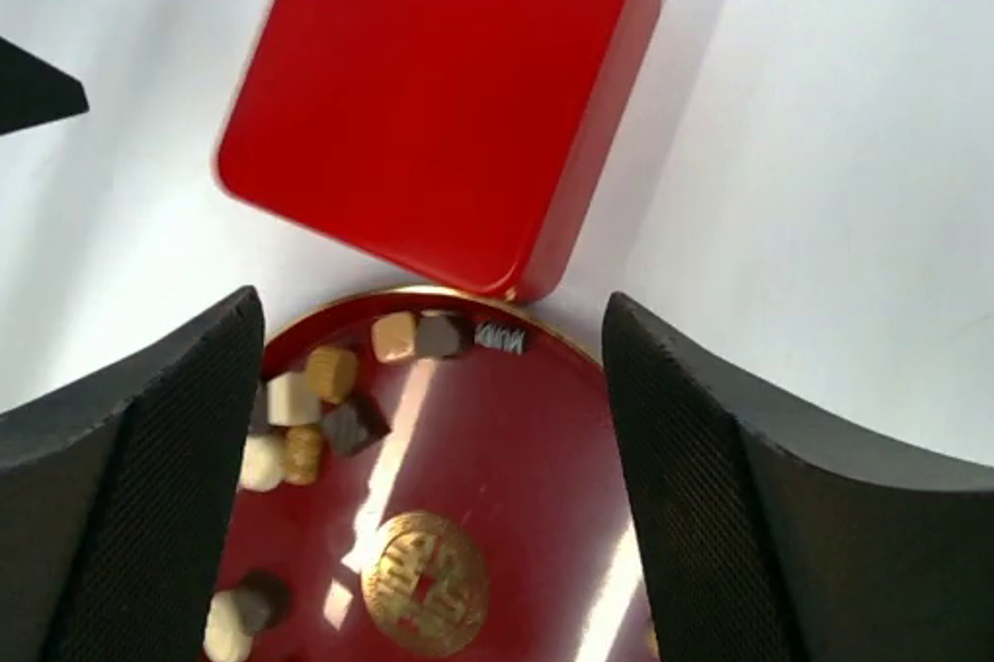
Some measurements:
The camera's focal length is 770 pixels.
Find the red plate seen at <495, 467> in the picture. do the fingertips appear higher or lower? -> In the picture, the fingertips appear higher than the red plate seen at <495, 467>.
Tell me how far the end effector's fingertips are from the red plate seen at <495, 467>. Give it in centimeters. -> Measured from the fingertips, the red plate seen at <495, 467> is 25.5 cm away.
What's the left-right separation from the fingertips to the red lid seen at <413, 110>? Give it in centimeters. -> The lateral shift required before the jaws line up with the red lid seen at <413, 110> is 1.2 cm left.
